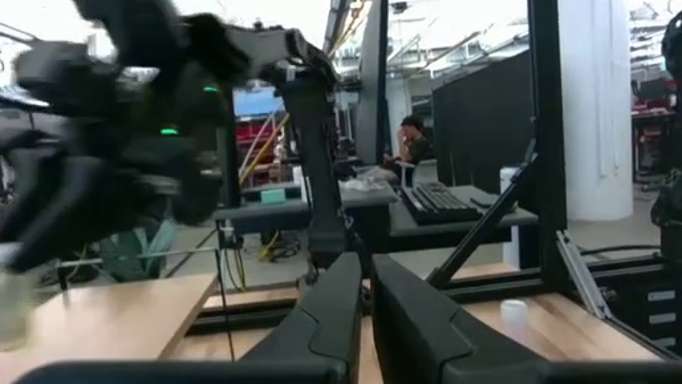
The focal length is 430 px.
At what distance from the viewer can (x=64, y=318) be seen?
0.433m

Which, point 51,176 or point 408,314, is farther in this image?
point 51,176

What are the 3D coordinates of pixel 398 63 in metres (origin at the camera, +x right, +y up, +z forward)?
(0.607, 1.364, 4.591)

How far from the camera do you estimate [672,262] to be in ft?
2.526

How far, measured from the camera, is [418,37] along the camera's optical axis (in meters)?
4.527

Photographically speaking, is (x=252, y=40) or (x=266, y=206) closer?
(x=252, y=40)

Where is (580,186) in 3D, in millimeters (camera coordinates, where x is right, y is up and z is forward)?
(2076, 46, 3782)

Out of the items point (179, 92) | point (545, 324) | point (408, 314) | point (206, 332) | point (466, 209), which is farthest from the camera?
point (466, 209)

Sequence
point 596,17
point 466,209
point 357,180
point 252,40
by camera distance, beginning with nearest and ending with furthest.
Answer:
1. point 252,40
2. point 466,209
3. point 357,180
4. point 596,17

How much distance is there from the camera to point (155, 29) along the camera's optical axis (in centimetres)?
31.0

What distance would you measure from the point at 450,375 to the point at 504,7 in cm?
497.4

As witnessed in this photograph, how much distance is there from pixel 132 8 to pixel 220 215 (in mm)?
815

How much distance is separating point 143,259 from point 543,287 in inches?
25.44

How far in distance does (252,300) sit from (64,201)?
1.864 feet

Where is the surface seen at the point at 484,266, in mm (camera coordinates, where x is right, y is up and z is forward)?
(286, -148, 865)

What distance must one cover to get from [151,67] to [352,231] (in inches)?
17.34

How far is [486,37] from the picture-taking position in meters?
4.464

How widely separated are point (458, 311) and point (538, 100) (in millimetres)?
720

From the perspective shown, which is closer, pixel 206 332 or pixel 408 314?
pixel 408 314

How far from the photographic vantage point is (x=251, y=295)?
815 millimetres

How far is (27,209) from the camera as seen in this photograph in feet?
0.893

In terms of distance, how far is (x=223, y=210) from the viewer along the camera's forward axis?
42.49 inches

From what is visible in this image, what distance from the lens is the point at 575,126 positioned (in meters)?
3.733
